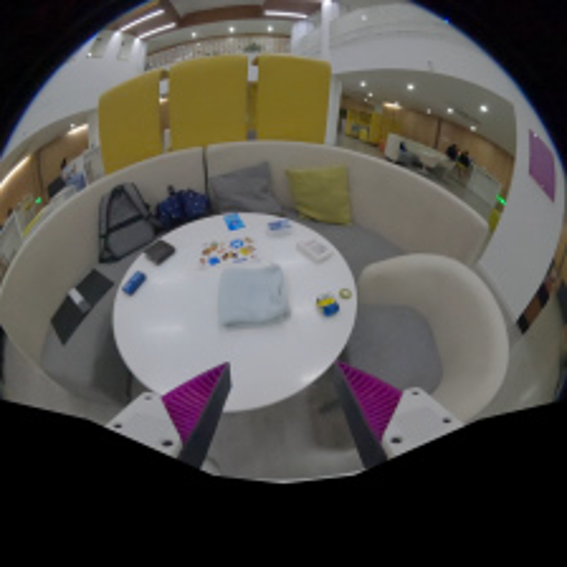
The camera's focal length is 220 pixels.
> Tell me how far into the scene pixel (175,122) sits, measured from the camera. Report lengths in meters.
1.079 m.
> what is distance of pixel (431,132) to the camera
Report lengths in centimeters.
531.9 cm.
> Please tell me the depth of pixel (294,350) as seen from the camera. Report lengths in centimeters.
53.2 cm.
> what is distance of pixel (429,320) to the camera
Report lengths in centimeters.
84.0 cm.
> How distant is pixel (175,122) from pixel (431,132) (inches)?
349.3 in.
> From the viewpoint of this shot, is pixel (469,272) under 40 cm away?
Nope.
